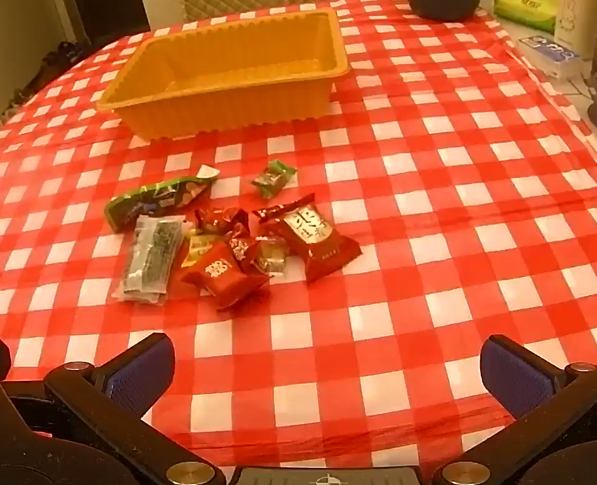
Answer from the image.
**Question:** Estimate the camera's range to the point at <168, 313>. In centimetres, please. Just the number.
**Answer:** 35.4

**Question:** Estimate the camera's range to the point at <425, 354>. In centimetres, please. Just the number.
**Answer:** 30.1

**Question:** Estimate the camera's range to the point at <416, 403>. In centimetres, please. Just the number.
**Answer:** 27.9

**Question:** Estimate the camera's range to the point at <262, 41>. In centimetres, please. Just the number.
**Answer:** 60.8

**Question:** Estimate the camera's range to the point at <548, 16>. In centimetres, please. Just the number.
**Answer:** 61.3

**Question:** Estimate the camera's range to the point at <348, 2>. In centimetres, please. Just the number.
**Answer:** 77.7

